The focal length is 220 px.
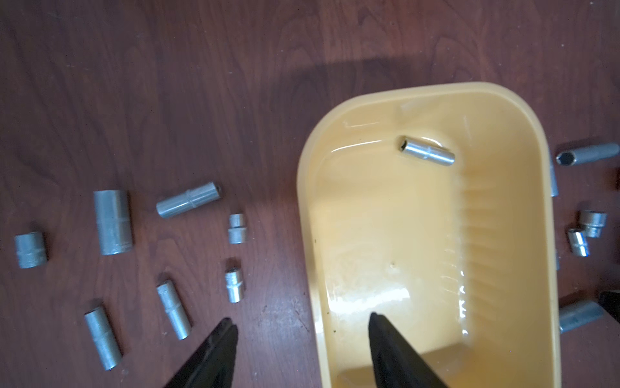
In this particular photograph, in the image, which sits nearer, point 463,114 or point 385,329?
point 385,329

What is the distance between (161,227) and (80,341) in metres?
0.113

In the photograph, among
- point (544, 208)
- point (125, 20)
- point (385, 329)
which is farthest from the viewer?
point (125, 20)

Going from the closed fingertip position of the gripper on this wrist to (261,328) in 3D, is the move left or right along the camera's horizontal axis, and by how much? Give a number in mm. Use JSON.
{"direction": "left", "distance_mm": 40}

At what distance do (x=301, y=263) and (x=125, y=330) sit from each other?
160 millimetres

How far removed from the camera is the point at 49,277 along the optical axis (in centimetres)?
17.8

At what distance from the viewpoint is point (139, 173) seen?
181mm

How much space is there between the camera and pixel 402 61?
0.196 metres

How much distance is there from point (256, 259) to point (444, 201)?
17.9cm

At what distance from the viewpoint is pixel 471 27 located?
7.88 inches

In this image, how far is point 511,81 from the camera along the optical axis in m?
0.206

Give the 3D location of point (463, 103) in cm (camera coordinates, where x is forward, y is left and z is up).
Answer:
(14.2, -10.4, 5.8)

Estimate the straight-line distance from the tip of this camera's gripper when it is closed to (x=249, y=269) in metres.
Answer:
0.110

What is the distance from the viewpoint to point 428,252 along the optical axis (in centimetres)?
20.3

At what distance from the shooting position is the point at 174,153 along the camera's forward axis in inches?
7.18

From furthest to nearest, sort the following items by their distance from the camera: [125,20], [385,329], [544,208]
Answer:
1. [125,20]
2. [544,208]
3. [385,329]

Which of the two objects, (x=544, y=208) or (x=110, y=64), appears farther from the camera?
(x=110, y=64)

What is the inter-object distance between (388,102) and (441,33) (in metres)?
0.133

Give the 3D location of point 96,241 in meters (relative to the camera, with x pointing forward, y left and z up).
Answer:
(0.180, 0.174, -0.033)

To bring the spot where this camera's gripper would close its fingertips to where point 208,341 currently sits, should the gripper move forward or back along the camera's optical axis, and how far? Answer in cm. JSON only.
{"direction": "back", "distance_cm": 2.0}

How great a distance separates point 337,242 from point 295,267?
4.3cm

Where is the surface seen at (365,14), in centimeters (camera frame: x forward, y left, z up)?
(19.1, -5.3, 15.1)

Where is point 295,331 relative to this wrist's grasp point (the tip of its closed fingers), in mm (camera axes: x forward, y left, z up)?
(103, 10, -63)

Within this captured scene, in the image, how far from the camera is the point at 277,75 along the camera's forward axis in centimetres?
18.7

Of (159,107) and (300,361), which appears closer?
(159,107)

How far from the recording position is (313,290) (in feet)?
0.430

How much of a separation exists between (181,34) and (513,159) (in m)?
0.267
